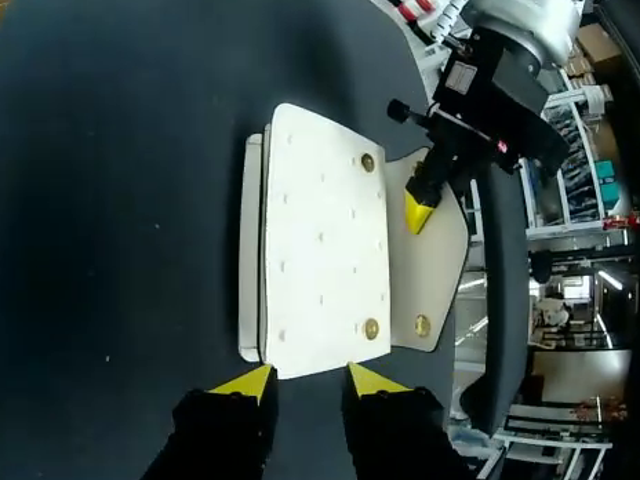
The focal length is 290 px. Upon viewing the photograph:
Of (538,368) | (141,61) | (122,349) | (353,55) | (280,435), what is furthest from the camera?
(538,368)

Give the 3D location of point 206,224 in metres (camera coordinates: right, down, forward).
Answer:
(-0.087, -0.013, 0.213)

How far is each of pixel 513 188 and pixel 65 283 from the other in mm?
1541

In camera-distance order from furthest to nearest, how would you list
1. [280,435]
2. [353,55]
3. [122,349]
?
[353,55], [280,435], [122,349]

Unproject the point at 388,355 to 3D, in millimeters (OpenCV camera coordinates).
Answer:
(89, 147, 348)

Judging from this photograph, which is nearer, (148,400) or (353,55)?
(148,400)

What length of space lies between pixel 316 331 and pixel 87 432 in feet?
0.631

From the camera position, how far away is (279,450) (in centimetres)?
22.4

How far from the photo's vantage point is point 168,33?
196 mm

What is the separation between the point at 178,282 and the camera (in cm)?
19.3

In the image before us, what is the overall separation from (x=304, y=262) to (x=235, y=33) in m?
0.255

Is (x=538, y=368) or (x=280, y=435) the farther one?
(x=538, y=368)

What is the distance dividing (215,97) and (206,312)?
0.608 feet

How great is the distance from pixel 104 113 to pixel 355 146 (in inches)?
8.46

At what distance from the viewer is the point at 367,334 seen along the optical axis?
0.233 m

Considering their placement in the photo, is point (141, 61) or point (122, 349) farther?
point (141, 61)

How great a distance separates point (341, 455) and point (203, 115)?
38.8cm

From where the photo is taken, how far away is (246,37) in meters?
0.255

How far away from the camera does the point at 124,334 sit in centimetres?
15.9

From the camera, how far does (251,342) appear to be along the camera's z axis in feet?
0.650

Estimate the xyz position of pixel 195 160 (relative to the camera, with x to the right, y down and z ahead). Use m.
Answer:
(-0.098, -0.064, 0.211)

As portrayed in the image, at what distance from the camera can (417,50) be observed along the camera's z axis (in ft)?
8.560

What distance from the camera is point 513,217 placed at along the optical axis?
42.01 inches
